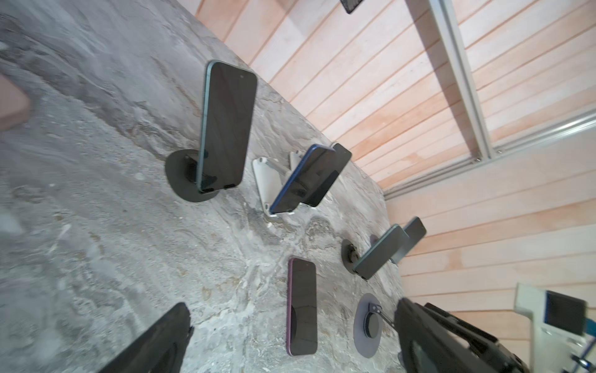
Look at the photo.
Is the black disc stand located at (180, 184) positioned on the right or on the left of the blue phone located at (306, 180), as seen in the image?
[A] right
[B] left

[B]

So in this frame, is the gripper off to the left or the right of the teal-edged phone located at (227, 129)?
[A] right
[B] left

[A]

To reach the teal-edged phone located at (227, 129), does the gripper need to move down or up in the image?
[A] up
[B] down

[A]

